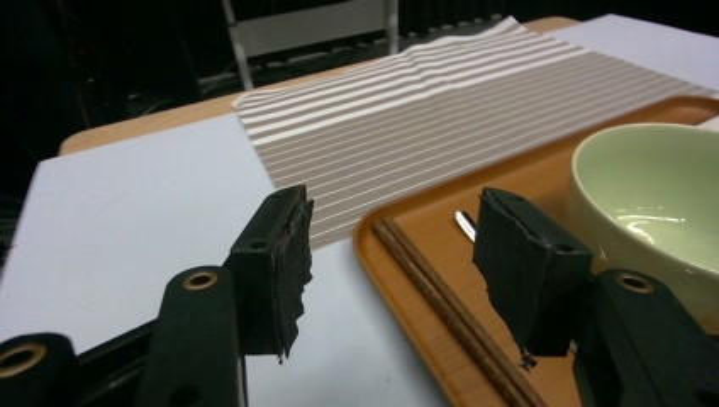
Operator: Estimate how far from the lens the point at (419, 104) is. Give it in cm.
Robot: 39.3 cm, roughly.
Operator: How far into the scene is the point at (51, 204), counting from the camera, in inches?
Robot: Approximately 11.8 in.
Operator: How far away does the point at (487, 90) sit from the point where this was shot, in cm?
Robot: 40.9 cm from the camera.
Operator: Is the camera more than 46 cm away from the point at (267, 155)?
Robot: no
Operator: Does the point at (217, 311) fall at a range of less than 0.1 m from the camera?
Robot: yes
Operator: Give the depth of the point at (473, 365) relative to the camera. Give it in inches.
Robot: About 7.0 in from the camera.
